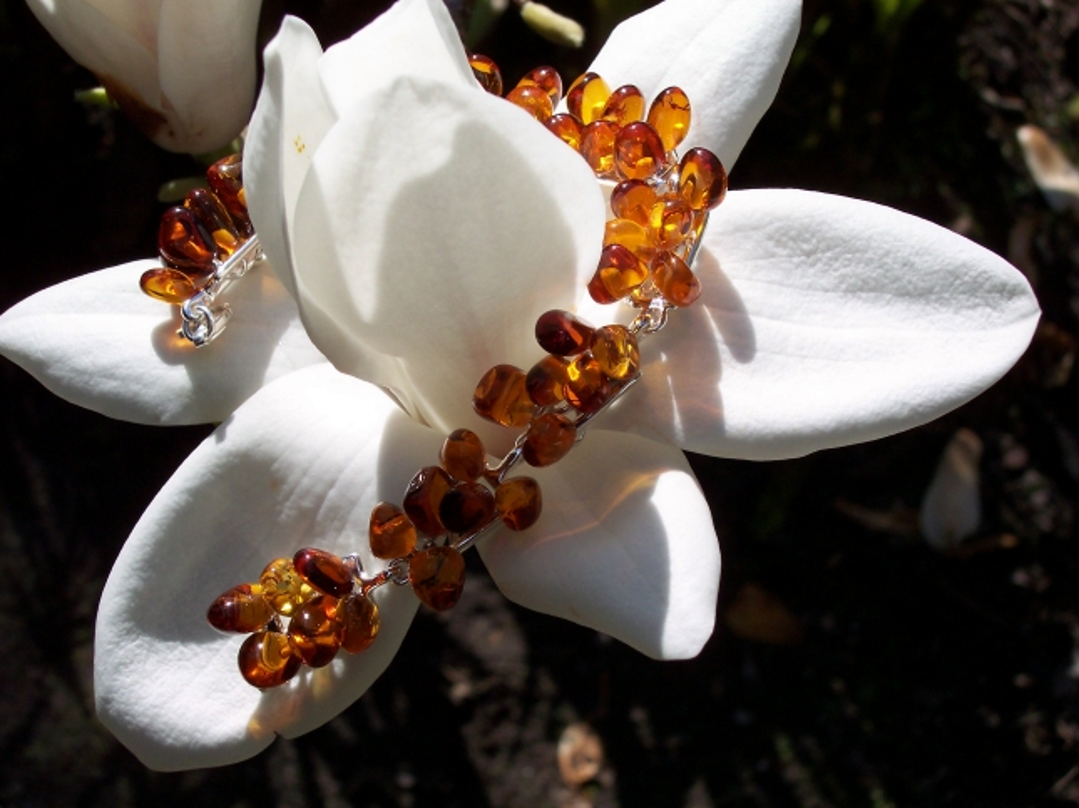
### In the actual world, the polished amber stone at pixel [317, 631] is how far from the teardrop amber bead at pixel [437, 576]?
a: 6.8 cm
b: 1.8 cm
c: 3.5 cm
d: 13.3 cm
b

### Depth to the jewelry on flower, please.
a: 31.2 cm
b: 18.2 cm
b

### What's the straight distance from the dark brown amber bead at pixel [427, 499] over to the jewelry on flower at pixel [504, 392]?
1.8 cm

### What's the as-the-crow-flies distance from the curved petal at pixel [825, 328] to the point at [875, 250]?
1.3 cm

